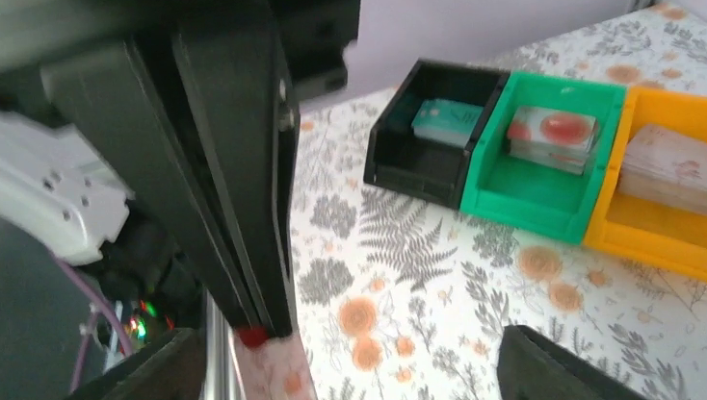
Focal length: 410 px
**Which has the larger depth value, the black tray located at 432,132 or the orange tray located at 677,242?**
The black tray.

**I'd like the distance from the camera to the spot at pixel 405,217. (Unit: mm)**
The depth is 494 mm.

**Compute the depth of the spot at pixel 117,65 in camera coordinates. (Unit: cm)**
8.4 cm from the camera.

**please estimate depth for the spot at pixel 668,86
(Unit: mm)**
535 mm from the camera.

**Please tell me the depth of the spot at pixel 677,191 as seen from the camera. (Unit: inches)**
About 16.3 in from the camera.

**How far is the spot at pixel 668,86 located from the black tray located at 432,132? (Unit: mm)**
Best guess: 308 mm.

